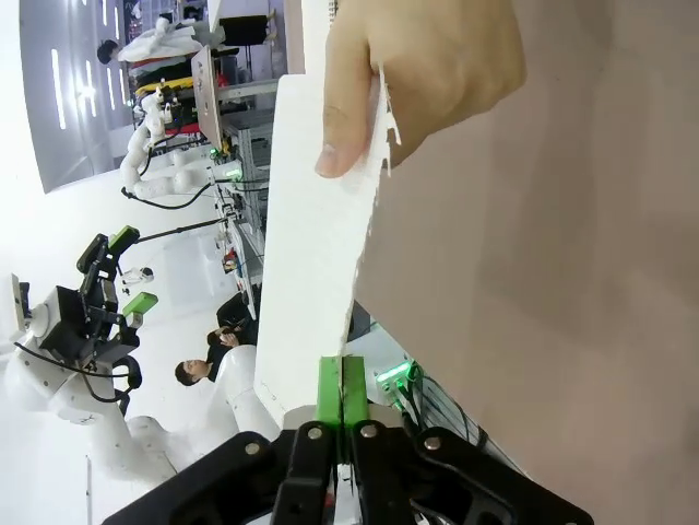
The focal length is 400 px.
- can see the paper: Y
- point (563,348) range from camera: 11.4 in
